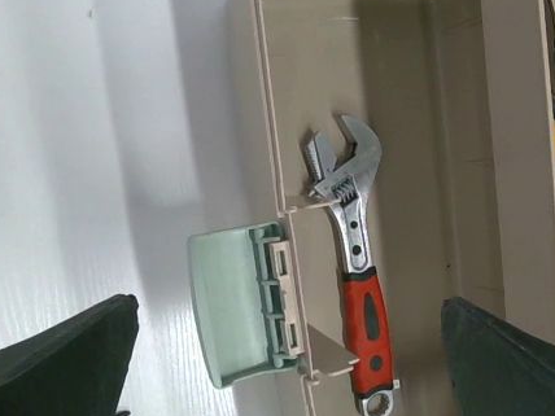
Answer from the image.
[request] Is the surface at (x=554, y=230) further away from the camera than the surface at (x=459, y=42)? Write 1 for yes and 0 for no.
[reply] 0
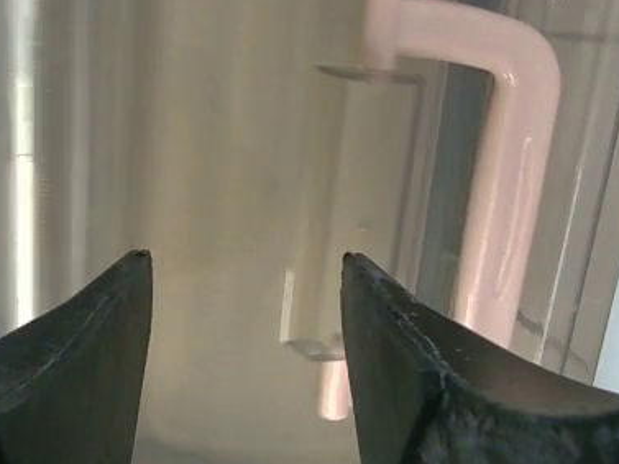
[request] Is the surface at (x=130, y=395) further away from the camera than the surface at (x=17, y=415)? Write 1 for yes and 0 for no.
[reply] 1
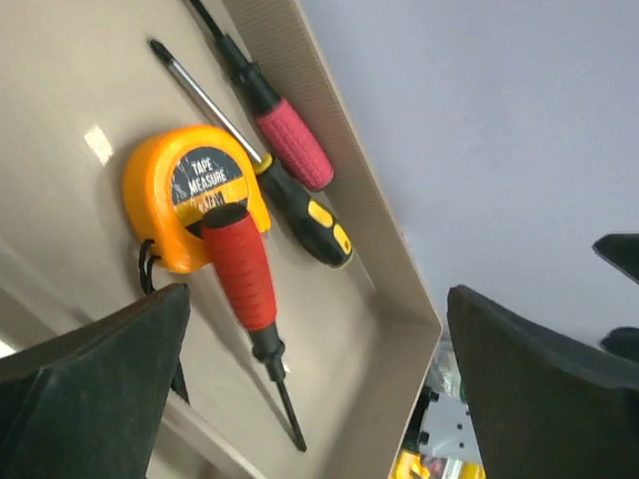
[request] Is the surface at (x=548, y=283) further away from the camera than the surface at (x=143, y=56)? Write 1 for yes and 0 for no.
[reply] 1
